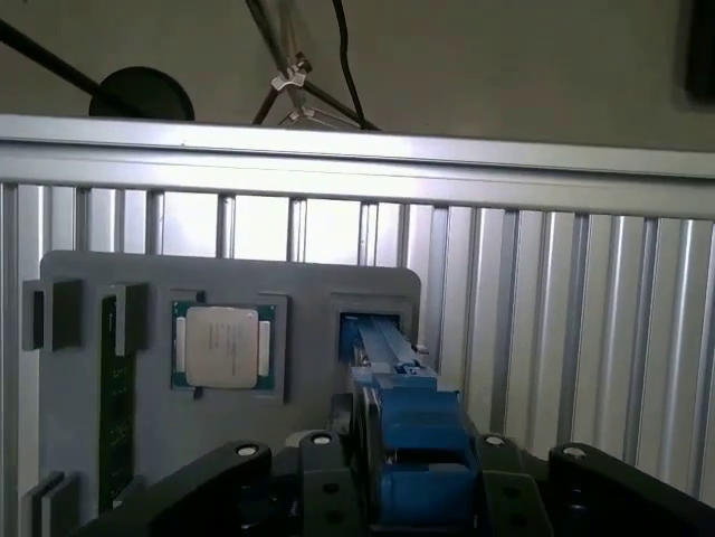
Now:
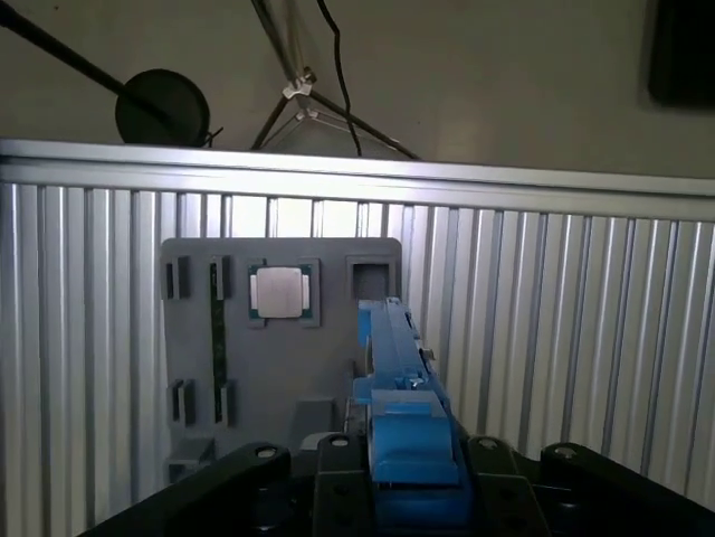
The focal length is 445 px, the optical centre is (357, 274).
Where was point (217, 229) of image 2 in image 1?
[141, 242]
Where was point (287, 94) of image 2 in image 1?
[277, 85]
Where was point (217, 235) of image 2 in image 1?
[141, 250]
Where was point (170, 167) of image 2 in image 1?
[69, 148]
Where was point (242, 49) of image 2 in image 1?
[232, 46]
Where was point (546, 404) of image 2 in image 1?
hidden
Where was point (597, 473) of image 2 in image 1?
on the gripper
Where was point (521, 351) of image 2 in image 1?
[609, 430]
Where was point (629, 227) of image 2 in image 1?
out of view
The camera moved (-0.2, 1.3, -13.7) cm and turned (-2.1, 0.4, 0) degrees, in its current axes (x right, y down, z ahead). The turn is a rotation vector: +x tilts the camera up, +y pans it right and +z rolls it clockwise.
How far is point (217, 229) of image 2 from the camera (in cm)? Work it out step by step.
In image 1: (141, 242)
Lens distortion: small
With the camera's turn undone = (141, 242) rotated by (2.1, -0.4, 0) degrees = (136, 225)
Shift in x = 136 − 217 = -81 px
Pixels from centre = 136 − 357 = -221 px
Depth = (focal length × move right − pixels from centre × move ahead) ÷ shift = (445 × (-0.2) − (-221) × (-13.7)) ÷ (-81) = (-89 − 3027.7) ÷ (-81) = -3116.7 ÷ (-81) = 38.5 cm
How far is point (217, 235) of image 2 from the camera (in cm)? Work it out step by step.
In image 1: (141, 250)
Lens distortion: small
With the camera's turn undone = (141, 250) rotated by (2.1, -0.4, 0) degrees = (137, 233)
Shift in x = 137 − 217 = -80 px
Pixels from centre = 137 − 357 = -220 px
Depth = (focal length × move right − pixels from centre × move ahead) ÷ shift = (445 × (-0.2) − (-220) × (-13.7)) ÷ (-80) = (-89 − 3014) ÷ (-80) = -3103 ÷ (-80) = 38.8 cm
